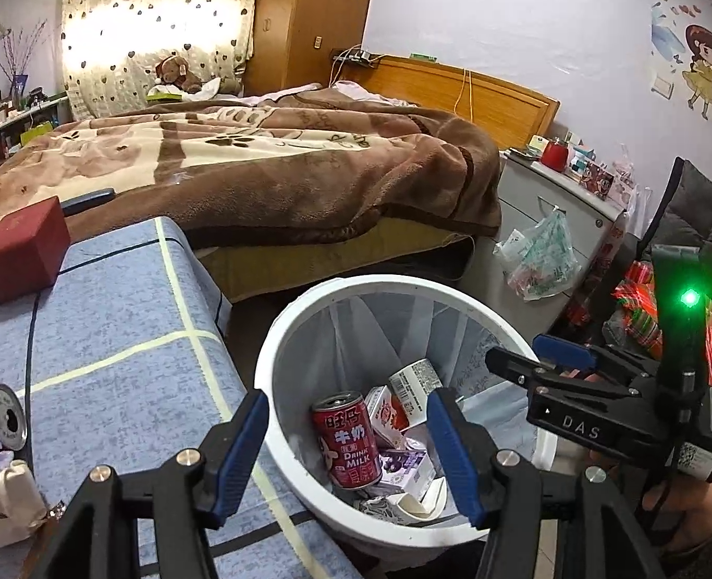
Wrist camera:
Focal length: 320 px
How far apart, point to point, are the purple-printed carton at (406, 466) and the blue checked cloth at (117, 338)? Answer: approximately 27.5 cm
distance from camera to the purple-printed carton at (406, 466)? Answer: approximately 26.3 cm
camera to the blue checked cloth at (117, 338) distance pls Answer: approximately 19.8 cm
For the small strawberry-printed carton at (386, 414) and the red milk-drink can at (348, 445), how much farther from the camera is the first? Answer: approximately 6.2 cm
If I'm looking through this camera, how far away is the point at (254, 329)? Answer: approximately 68.2 cm
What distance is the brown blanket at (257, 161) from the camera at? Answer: approximately 60.7 cm
